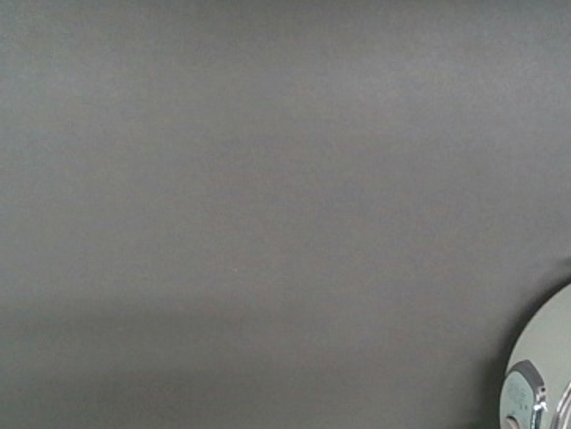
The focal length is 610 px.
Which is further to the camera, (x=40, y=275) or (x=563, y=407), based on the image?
(x=40, y=275)

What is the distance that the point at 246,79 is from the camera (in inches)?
21.38

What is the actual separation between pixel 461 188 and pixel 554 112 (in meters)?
0.103

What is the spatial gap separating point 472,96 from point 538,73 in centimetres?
6.0

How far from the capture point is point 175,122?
551 millimetres

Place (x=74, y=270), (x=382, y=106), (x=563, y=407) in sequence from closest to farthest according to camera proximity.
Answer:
1. (x=563, y=407)
2. (x=382, y=106)
3. (x=74, y=270)

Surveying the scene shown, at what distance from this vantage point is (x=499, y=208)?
0.542m

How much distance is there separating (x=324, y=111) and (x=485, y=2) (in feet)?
0.538

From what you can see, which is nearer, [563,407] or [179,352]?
[563,407]

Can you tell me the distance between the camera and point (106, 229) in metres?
0.566

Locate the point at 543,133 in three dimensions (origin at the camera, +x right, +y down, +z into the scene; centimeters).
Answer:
(22.8, -7.2, 53.2)

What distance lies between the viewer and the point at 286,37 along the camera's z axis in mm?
537

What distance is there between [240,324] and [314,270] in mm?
86

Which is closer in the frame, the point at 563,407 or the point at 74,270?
the point at 563,407

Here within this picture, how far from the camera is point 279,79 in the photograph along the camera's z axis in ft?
1.776

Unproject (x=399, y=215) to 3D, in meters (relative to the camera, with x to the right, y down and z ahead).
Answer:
(0.103, 0.001, 0.548)

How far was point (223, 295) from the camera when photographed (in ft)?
1.859

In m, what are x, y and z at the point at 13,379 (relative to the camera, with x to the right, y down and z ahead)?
(-0.262, 0.159, 0.590)

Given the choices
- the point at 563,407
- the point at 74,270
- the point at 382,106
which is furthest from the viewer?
the point at 74,270

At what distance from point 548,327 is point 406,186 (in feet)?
0.563

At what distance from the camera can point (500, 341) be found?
1.825ft

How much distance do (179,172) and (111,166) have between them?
6.1 centimetres

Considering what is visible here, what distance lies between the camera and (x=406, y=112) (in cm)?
53.8
